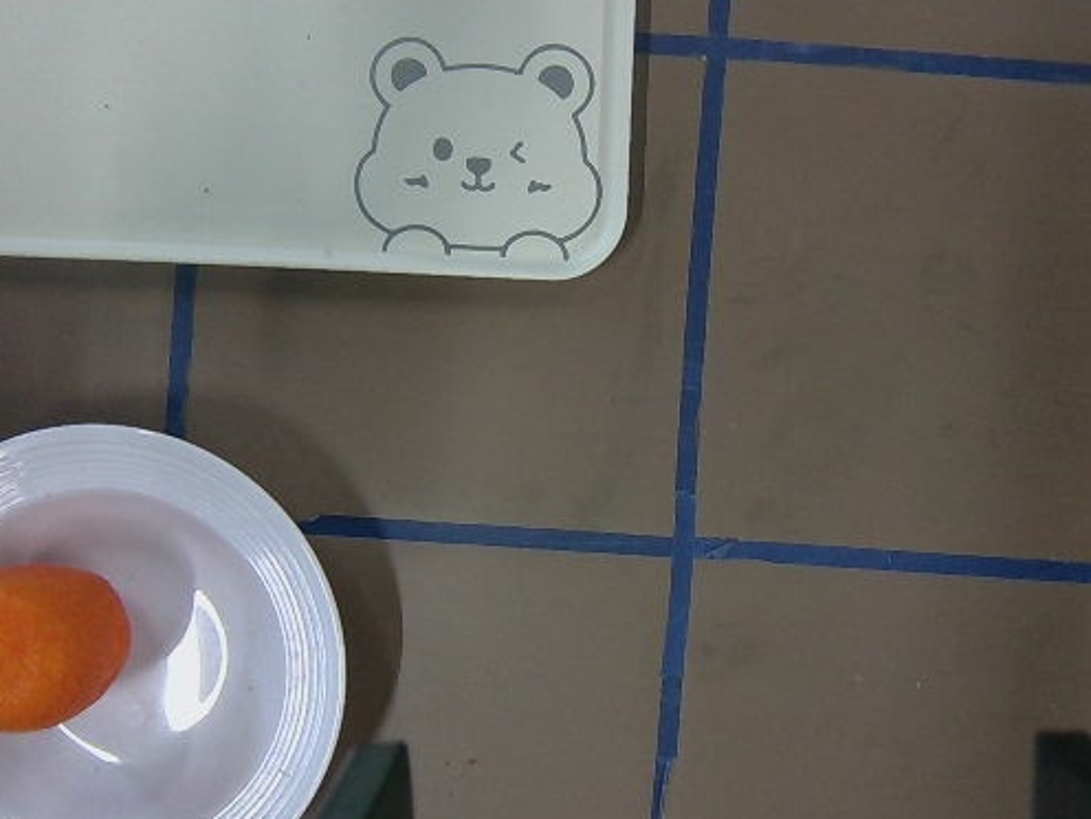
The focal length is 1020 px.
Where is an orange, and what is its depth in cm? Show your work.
Pixel: (31, 635)
Opposite edges: (31, 564), (31, 729)
Size in the image = 729 - 564 = 165 px
Physical size ~ 7.1 cm
Depth = focal length * physical size / size in the image = 1020 * 7.1 / 165 = 43.9 cm
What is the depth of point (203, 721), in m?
0.487
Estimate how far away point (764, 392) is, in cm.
49.4
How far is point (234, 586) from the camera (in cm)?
47.9
